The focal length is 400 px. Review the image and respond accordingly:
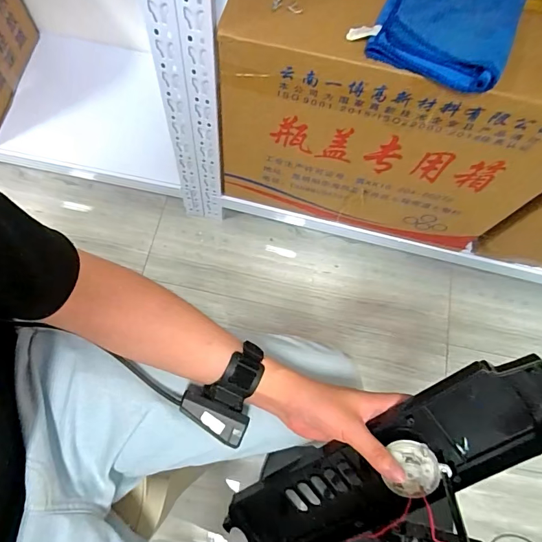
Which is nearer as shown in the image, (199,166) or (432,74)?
(432,74)

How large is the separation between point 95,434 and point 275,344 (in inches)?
8.39

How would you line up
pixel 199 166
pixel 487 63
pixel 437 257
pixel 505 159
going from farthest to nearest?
1. pixel 437 257
2. pixel 199 166
3. pixel 505 159
4. pixel 487 63

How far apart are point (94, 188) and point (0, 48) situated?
398 mm

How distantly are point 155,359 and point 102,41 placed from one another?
1.170m

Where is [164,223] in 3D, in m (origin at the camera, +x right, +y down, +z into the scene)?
(-0.301, -0.134, 1.098)

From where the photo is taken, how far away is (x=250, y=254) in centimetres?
109.8

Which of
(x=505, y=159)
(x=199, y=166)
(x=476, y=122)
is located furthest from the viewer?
(x=199, y=166)

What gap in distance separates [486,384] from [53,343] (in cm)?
43.3

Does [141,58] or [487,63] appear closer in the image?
[487,63]

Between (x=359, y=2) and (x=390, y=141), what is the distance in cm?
20.9

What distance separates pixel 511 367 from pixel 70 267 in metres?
0.394

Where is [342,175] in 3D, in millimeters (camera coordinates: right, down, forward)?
(137, -187, 798)

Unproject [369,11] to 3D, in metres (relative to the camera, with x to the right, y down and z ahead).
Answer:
(0.137, -0.368, 0.578)

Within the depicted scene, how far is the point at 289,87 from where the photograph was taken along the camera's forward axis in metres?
0.615

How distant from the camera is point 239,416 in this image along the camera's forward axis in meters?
0.397

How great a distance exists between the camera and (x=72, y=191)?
42.83 inches

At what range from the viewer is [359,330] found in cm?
105.8

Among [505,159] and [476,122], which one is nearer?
[476,122]

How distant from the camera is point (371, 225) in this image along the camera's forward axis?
96.5 cm

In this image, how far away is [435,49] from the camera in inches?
21.10

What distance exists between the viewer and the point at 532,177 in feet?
2.316

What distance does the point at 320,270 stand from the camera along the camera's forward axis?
1.098m
